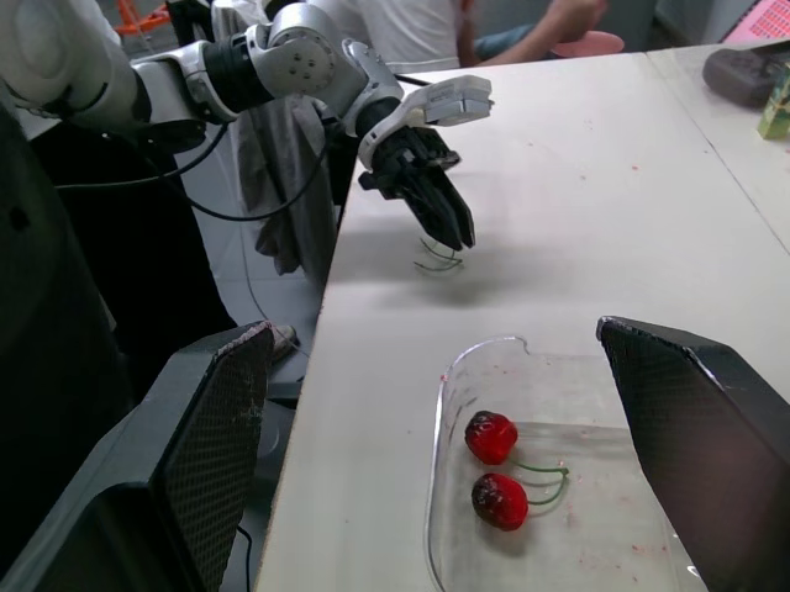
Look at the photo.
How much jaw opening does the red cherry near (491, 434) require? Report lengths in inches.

1.2 inches

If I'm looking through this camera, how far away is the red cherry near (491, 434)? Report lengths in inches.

11.6 inches

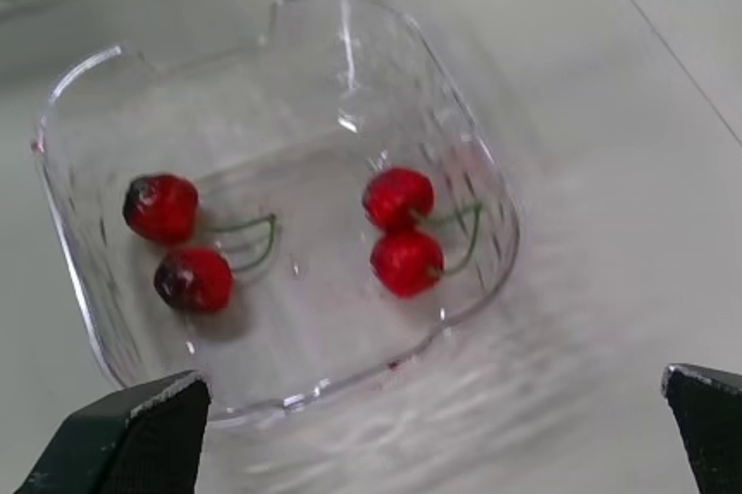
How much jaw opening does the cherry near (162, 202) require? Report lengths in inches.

1.1 inches

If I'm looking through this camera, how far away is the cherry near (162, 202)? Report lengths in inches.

11.3 inches

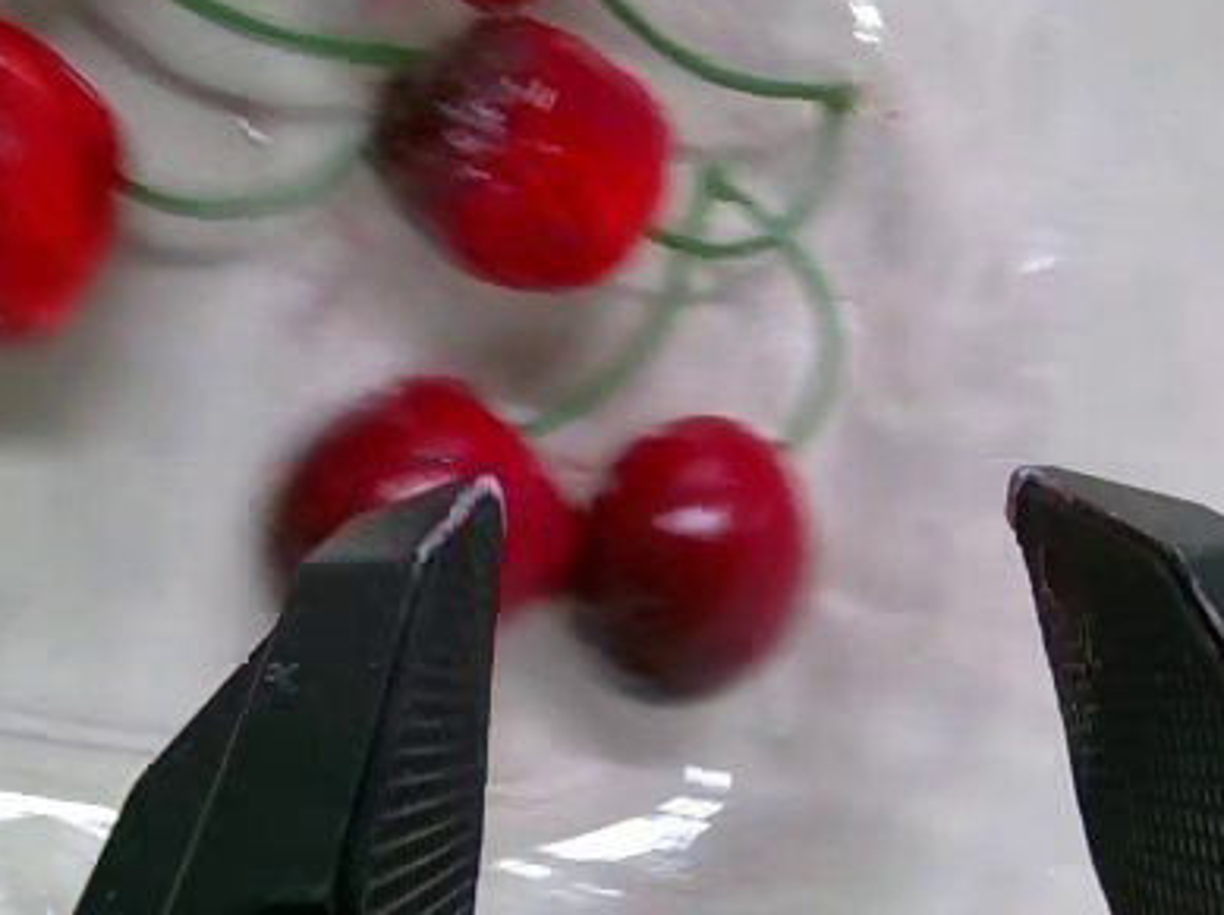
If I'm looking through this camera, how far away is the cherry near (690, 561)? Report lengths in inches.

5.4 inches

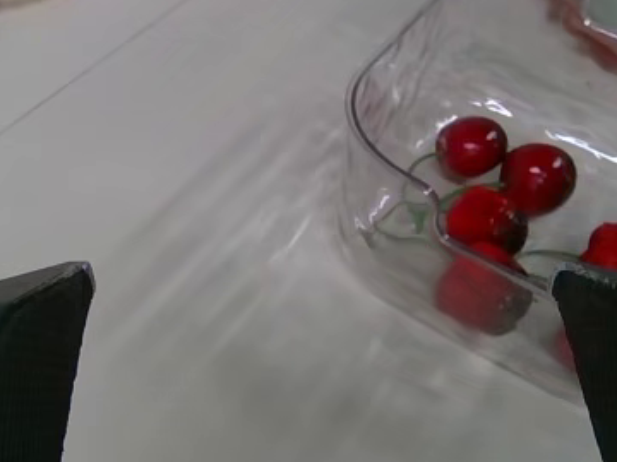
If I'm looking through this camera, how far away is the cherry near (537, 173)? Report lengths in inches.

11.1 inches

